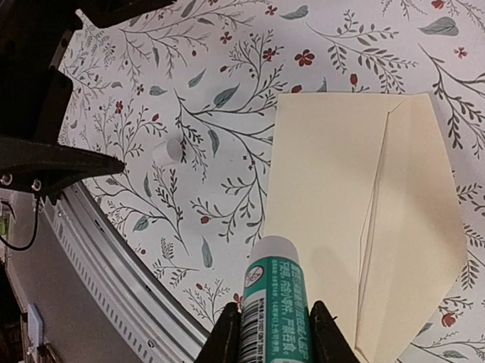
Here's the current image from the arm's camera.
[request] Are my fingertips within 1 cm of the glue stick?
[reply] no
[request] Operator question: is the small white cap at (167, 151) on the right of the gripper?
[reply] no
[request] Within 4 cm, is the end effector aimed at the cream envelope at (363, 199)?
[reply] no
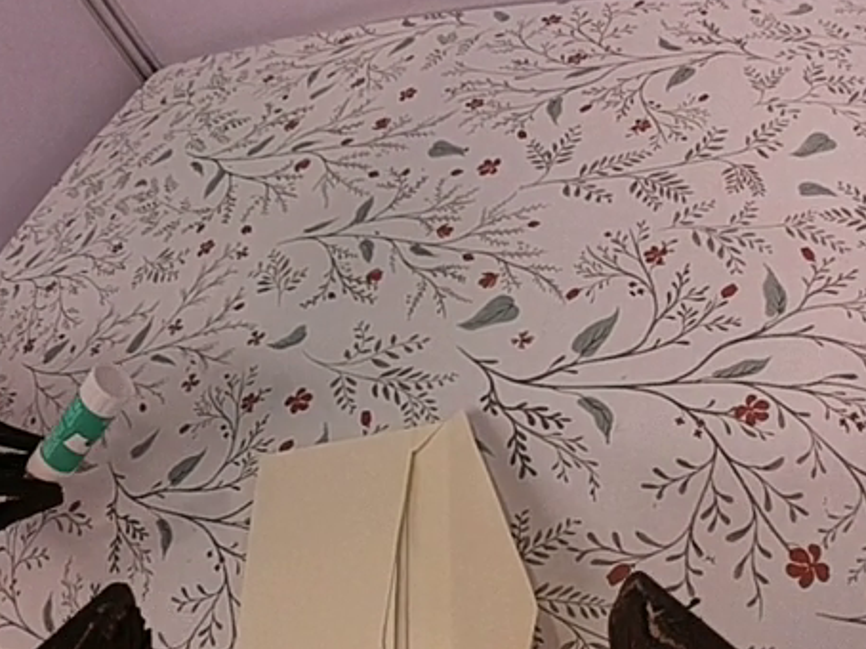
[request] Are my fingertips within 10 cm of the green-labelled glue stick?
[reply] no
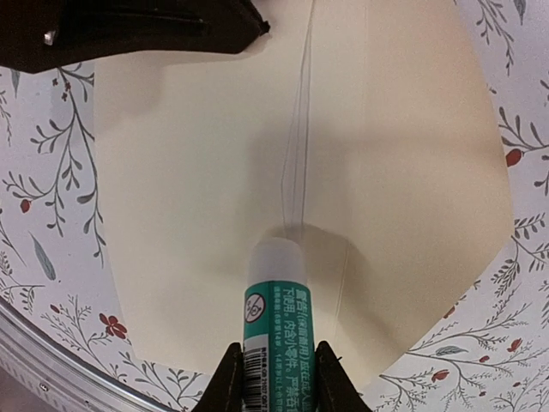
[request] Are my fingertips within 3 cm of the cream envelope?
[reply] no
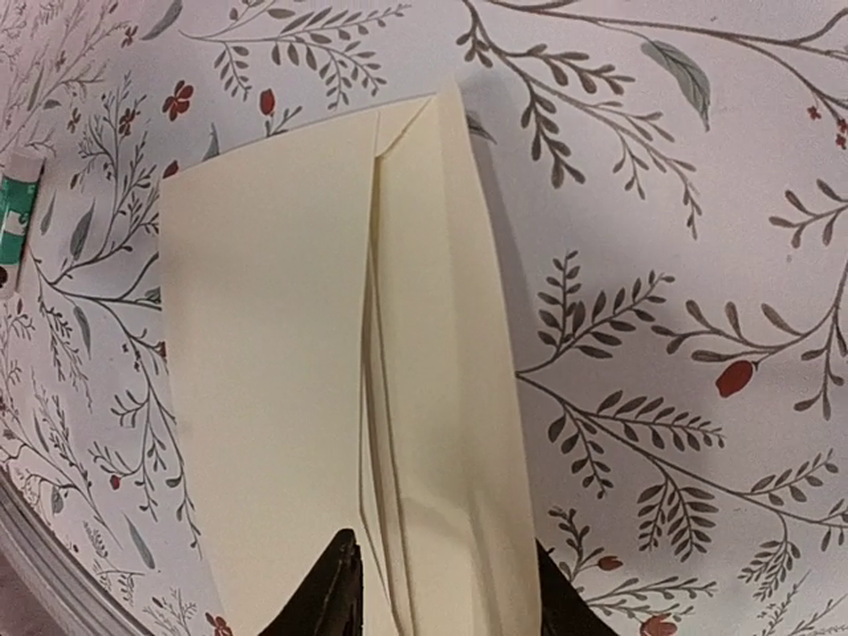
[request] Are my fingertips within 3 cm of the cream envelope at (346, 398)?
[reply] no
